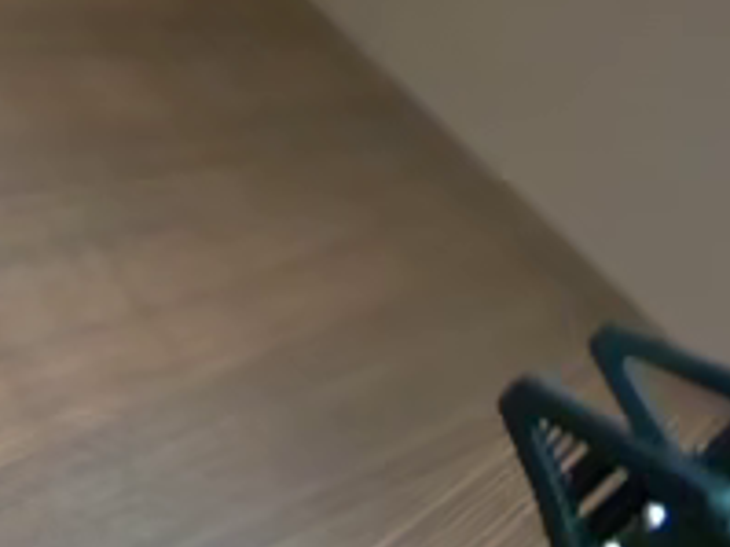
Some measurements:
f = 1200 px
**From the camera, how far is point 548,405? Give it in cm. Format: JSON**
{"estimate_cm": 42.9}

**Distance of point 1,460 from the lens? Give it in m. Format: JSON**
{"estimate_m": 0.524}

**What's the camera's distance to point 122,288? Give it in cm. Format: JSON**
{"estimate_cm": 65.1}

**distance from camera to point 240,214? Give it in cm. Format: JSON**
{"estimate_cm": 77.3}

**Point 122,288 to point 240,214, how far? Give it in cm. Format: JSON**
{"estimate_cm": 14.1}

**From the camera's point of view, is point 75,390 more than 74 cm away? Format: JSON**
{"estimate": false}

